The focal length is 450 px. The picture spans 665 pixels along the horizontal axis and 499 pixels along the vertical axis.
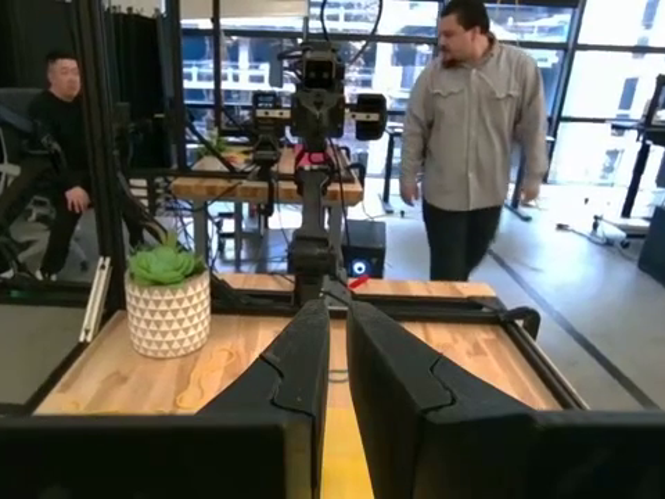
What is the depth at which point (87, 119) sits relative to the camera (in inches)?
26.76

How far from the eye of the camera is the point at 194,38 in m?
3.489

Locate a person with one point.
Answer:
[470,132]

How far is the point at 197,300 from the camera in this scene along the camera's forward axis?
69.1cm

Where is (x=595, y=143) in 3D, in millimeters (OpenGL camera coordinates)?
(2649, 1074, -4722)

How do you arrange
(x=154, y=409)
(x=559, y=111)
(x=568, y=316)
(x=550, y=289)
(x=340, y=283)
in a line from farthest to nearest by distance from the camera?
(x=559, y=111), (x=550, y=289), (x=568, y=316), (x=340, y=283), (x=154, y=409)

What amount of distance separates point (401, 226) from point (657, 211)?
1.926 meters

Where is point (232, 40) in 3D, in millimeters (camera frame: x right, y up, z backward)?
(-866, 1787, -3806)

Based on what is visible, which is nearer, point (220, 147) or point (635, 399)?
point (220, 147)

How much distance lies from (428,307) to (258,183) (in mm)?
1083

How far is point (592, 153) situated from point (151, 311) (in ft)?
16.866

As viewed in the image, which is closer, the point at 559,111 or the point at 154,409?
the point at 154,409

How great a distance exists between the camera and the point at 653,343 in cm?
271.4

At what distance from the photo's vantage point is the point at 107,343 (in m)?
0.717

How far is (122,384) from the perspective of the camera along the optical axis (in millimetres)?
626

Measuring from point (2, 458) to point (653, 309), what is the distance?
3761mm

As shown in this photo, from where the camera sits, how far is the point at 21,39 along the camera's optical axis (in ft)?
9.525

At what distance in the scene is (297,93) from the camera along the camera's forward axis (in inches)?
23.23
